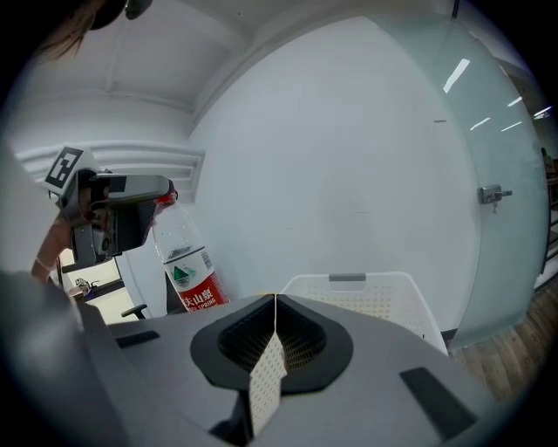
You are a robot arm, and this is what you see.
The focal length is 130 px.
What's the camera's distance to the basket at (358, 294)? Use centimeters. The basket at (358, 294) has a depth from the camera of 24.6 cm.
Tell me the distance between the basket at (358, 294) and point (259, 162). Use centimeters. The vector from the basket at (358, 294) to point (259, 162) has a length of 95.7 cm.
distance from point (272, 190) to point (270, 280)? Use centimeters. Between point (272, 190) and point (270, 280), the distance is 72.9 cm.
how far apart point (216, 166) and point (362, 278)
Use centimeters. A string stretched from point (216, 166) to point (362, 278) would measure 139.6 cm.
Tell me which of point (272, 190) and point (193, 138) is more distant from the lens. Comparing how far point (272, 190) and point (193, 138) are from the camera, the farther is point (193, 138).
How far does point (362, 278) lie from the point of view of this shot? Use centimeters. The camera sees point (362, 278) at a depth of 24.1 cm.
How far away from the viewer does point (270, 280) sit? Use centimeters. Seen from the camera, point (270, 280) lies at a depth of 107.8 cm.
